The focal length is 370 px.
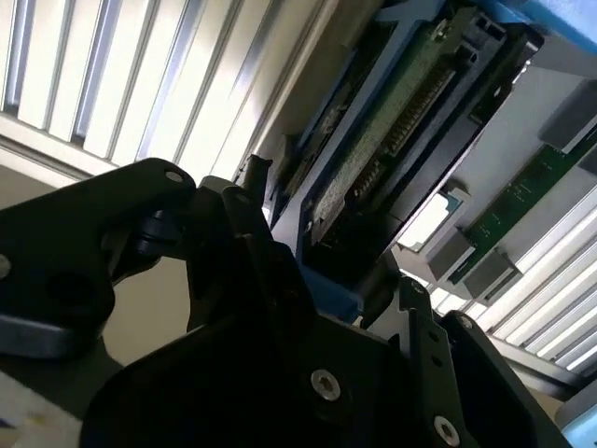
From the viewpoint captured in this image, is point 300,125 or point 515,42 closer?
point 515,42

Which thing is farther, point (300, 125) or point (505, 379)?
point (300, 125)

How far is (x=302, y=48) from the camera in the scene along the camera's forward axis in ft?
0.691

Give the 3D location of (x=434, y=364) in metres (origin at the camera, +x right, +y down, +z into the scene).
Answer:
(0.031, 0.032, 0.083)

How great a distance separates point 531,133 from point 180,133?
0.221 m

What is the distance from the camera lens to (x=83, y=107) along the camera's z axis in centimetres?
23.5

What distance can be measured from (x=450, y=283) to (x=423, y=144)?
0.690 ft

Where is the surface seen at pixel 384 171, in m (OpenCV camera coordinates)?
(0.021, -0.012, 0.088)

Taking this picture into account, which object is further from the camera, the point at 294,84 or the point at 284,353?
the point at 294,84

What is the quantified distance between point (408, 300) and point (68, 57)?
0.234m

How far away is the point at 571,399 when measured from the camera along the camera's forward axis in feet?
1.127

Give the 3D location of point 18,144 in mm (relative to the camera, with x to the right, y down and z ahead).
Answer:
(-192, -54, 251)

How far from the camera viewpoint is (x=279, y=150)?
0.747 feet

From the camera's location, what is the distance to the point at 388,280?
0.418 ft

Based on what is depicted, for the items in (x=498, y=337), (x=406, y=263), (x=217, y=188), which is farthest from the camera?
(x=498, y=337)

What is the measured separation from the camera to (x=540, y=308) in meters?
0.310

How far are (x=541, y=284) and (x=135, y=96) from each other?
1.087 feet

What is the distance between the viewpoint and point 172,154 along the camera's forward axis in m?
0.249

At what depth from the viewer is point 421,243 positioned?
0.260 m

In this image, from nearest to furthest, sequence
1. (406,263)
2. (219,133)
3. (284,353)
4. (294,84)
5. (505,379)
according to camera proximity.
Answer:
(284,353)
(505,379)
(294,84)
(219,133)
(406,263)

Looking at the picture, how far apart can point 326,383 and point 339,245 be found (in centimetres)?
4.0

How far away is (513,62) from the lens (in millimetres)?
69

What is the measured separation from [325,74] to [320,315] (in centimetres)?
16.9
